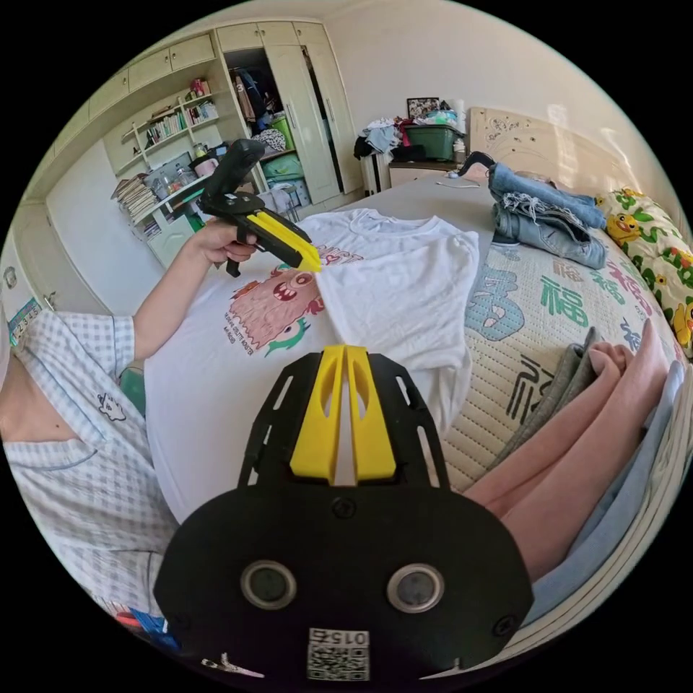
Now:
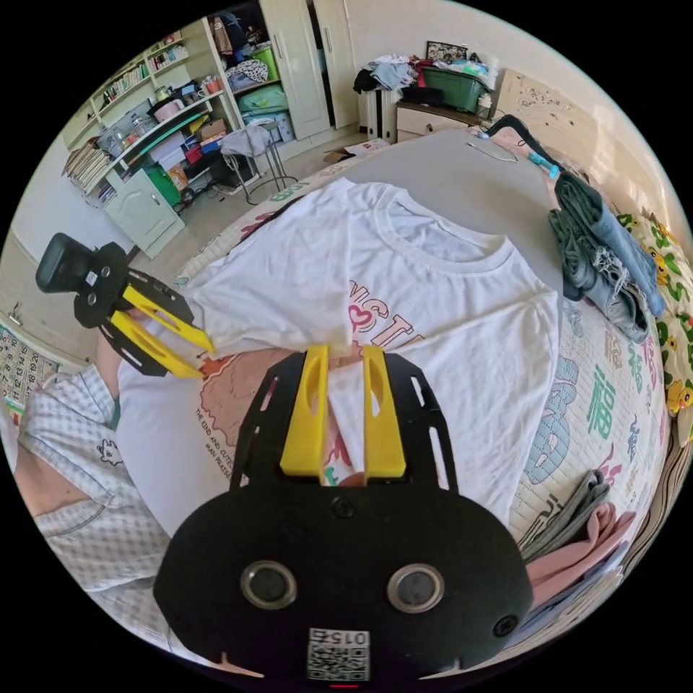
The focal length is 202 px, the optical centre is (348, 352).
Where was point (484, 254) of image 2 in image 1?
[417, 226]
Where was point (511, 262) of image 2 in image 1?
[438, 227]
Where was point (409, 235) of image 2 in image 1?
[370, 227]
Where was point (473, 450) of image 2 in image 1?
[404, 301]
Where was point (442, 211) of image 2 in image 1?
[397, 217]
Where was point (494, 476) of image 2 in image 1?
[428, 316]
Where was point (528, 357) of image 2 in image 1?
[447, 258]
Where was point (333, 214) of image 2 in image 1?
[326, 226]
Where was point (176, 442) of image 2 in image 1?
[198, 335]
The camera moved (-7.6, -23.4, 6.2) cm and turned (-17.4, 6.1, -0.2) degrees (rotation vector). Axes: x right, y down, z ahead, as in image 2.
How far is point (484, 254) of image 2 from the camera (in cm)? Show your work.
In image 1: (417, 226)
Lens distortion: too large to triangulate
Depth: about 23.3 cm
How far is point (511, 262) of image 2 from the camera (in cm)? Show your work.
In image 1: (438, 227)
Lens distortion: too large to triangulate
Depth: about 22.0 cm
